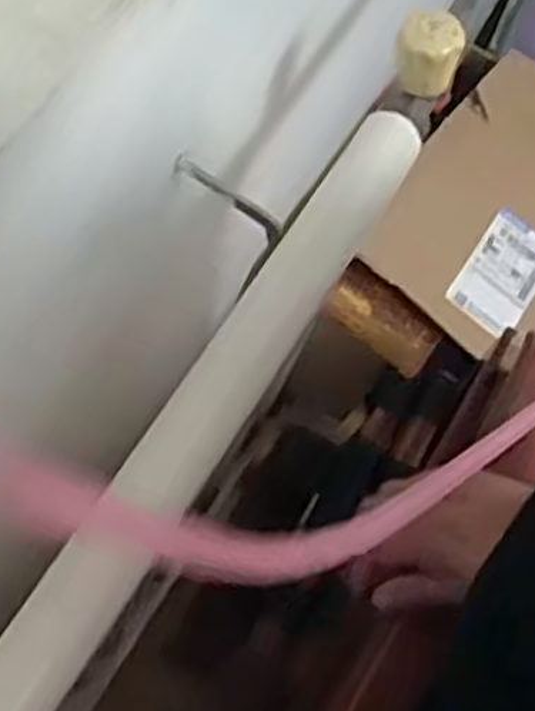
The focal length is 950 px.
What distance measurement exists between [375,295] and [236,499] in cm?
36.0

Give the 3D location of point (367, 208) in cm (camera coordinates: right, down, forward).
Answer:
(6.1, -9.1, 58.0)

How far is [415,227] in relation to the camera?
996 millimetres

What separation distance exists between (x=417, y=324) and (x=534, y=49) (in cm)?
58.0

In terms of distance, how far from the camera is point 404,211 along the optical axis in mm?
994

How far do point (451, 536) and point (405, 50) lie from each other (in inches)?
11.35

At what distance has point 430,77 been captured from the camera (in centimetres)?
56.1

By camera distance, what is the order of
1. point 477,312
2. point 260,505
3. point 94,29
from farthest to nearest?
1. point 260,505
2. point 477,312
3. point 94,29

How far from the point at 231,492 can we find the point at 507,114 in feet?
1.799

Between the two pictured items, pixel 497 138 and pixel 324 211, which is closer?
pixel 324 211

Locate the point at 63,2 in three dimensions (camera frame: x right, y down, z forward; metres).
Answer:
(-0.088, -0.152, 0.391)

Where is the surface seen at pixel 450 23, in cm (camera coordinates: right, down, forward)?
(10.8, -19.6, 54.4)

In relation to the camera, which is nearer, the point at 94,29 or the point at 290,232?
the point at 94,29

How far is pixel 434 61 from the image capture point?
552mm

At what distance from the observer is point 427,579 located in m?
0.572

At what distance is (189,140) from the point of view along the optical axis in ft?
1.830

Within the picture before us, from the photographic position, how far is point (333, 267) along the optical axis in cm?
56.7

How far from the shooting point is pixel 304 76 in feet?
2.526

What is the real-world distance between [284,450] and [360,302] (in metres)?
0.263

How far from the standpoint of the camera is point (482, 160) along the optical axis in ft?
3.394

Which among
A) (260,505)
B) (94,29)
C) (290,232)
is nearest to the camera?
(94,29)

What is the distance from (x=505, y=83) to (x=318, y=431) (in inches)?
17.31

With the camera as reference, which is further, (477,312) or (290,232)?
(477,312)
